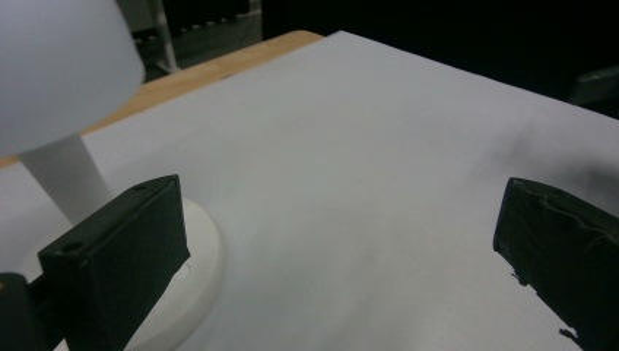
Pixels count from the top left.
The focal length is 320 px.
Q1. I want the depth gap: how far behind the stem at (x=59, y=176) is the surface at (x=171, y=48)?
A1. 1564 millimeters

Q2. What's the straight distance from the stem at (x=59, y=176) over to the surface at (x=221, y=246)?
A2. 103 millimeters

Q3. Out of the surface at (x=371, y=221) and the surface at (x=221, y=246), which is closer in?
A3. The surface at (x=221, y=246)

Q4. From where this photo was taken, how far away is the surface at (x=241, y=215)?
A4. 261 millimeters

Q5. camera to the surface at (x=92, y=187) distance pls
A5. 145 millimeters

Q6. For this image, determine the depth of the surface at (x=253, y=296).
A6. 211 millimeters

Q7. Distance of the surface at (x=247, y=309) from the lens?
A7. 204 millimeters

Q8. What's the length of the vector from the surface at (x=241, y=215) to the surface at (x=371, y=221)?
A8. 108 millimeters

